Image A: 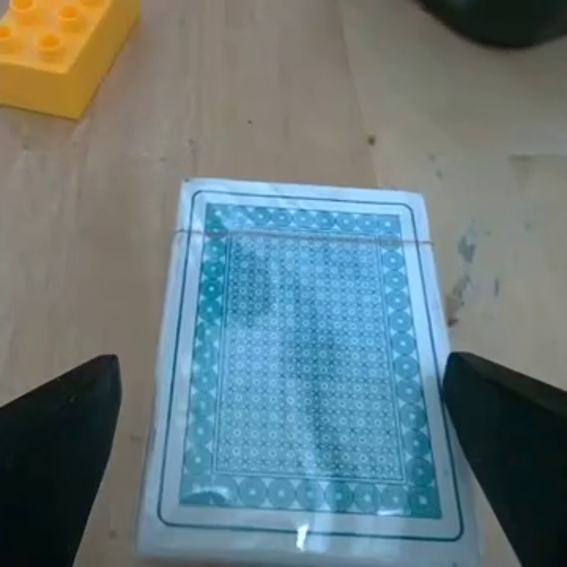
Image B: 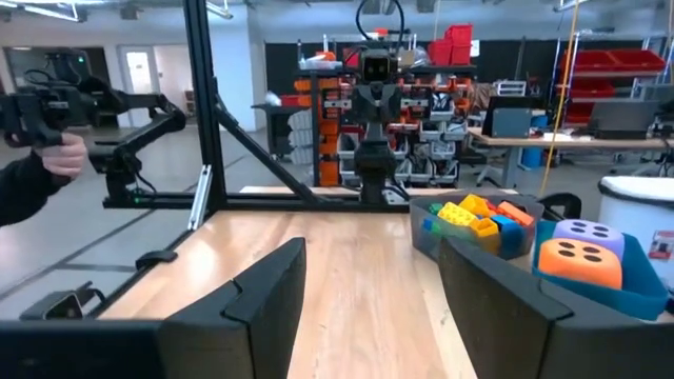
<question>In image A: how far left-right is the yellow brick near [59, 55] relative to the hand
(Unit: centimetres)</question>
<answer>left by 6.5</answer>
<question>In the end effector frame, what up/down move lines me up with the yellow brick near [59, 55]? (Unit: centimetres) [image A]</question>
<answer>up by 6.8</answer>
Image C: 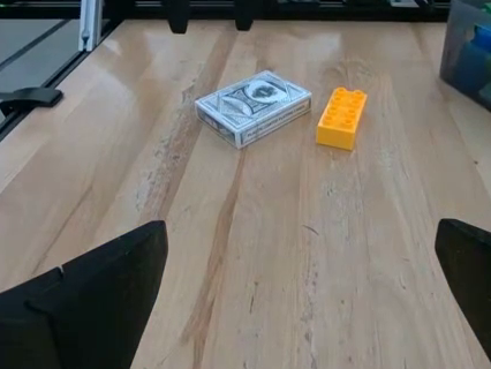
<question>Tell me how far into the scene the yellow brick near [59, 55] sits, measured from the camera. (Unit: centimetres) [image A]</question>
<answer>15.9</answer>
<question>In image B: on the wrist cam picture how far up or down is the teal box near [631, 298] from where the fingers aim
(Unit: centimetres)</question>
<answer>down by 17.3</answer>
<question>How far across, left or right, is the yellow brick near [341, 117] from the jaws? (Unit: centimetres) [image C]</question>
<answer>right by 5.5</answer>
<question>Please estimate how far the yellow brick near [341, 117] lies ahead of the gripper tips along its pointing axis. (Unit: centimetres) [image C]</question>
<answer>22.3</answer>
